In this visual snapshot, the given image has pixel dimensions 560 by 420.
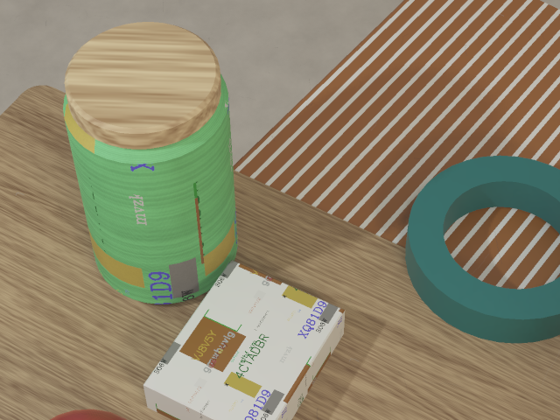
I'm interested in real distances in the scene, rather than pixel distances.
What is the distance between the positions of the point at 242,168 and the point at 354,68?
0.112 metres

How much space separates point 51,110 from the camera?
79.3 cm

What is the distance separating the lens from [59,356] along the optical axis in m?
0.679

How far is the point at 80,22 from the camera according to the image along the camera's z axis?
6.930 ft

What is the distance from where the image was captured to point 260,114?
77.83 inches

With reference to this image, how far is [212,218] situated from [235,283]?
0.045m

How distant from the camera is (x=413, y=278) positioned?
701 mm

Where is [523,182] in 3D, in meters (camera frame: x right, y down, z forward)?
(0.142, -0.016, 0.721)

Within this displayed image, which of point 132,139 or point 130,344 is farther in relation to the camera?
point 130,344

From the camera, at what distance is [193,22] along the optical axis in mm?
2109

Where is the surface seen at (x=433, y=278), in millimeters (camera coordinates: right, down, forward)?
(84, 38, 679)

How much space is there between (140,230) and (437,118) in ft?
0.779

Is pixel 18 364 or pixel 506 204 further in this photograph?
pixel 506 204

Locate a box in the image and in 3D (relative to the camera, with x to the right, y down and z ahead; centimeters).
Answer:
[246,352], at (-1.8, 7.5, 65.0)

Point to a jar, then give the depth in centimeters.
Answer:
(153,159), 59.8 centimeters

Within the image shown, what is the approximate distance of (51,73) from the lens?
2039mm

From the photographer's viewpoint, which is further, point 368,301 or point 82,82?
point 368,301

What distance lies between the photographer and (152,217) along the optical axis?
63.1cm

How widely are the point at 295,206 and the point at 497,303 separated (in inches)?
5.53
